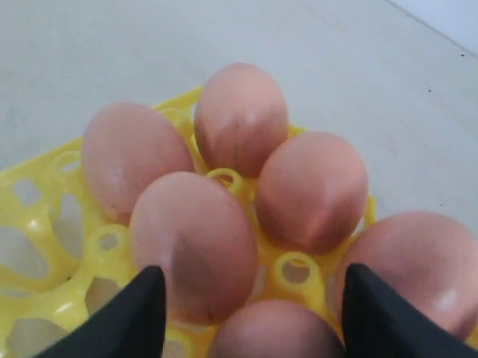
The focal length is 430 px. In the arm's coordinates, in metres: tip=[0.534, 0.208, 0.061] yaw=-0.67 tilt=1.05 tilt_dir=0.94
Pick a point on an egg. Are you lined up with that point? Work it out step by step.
Egg: pixel (276, 355)
Where the gripper would land if lowered vertically: (255, 296)
Offset right in the image ≈ 0.005 m
Offset up in the image ≈ -0.018 m
Image right, in the arm's axes = (cos(yaw), sin(yaw)) = (cos(-0.67), sin(-0.67)) = (0.784, -0.621)
Image up, in the arm's axes = (-sin(yaw), cos(yaw)) = (0.621, 0.784)
Move = offset right × image right + offset up × image up = 0.005 × (0.784, -0.621) + (-0.018) × (0.621, 0.784) = (-0.007, -0.017) m
New position = tip + move = (0.534, 0.208) + (-0.007, -0.017) = (0.527, 0.191) m
Distance to move = √((-0.007)² + (-0.017)²) = 0.018 m
Lined up (within 0.02 m)? 0.018 < 0.02, so yes
